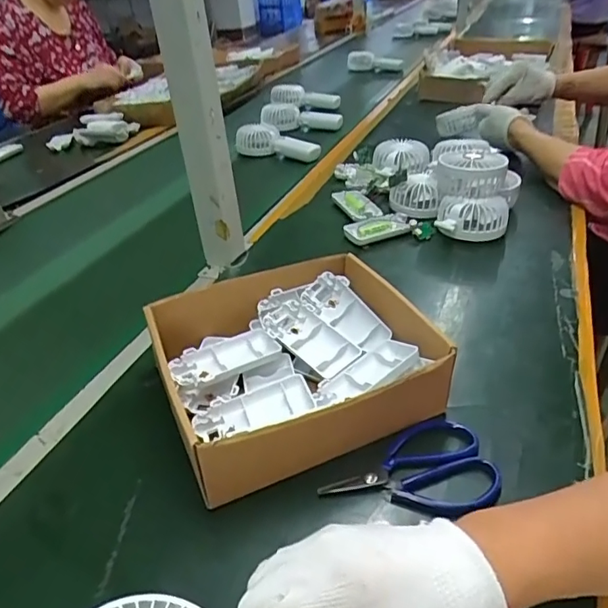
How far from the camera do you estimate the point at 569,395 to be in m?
0.446

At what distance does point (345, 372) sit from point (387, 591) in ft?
0.702

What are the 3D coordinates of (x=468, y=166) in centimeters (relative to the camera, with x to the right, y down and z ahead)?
(20.7, -17.2, 64.4)

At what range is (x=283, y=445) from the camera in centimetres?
35.1

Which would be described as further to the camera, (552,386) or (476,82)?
(476,82)

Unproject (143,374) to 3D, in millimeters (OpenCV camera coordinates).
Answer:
(-146, 64, 466)

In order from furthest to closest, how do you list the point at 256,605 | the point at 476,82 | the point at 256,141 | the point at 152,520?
the point at 476,82 > the point at 256,141 > the point at 152,520 > the point at 256,605

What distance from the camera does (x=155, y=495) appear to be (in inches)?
14.76

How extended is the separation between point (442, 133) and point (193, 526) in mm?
873

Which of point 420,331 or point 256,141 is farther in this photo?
point 256,141

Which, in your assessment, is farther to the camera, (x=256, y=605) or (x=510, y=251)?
(x=510, y=251)

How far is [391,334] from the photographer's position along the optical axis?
46.2 cm

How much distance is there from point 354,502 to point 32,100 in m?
1.324

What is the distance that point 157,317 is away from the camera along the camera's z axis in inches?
17.70

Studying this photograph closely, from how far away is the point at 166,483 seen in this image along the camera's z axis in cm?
38.2

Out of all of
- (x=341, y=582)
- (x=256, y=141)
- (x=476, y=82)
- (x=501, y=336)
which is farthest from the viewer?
(x=476, y=82)

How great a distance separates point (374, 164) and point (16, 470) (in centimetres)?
62.6

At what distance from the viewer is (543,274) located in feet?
1.946

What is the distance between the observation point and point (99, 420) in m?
0.434

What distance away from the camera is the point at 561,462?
38.5 centimetres

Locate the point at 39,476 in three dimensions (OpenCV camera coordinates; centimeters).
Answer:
(-20.5, 13.3, 39.7)

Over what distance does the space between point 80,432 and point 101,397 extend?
0.038m

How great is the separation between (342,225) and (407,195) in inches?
4.30
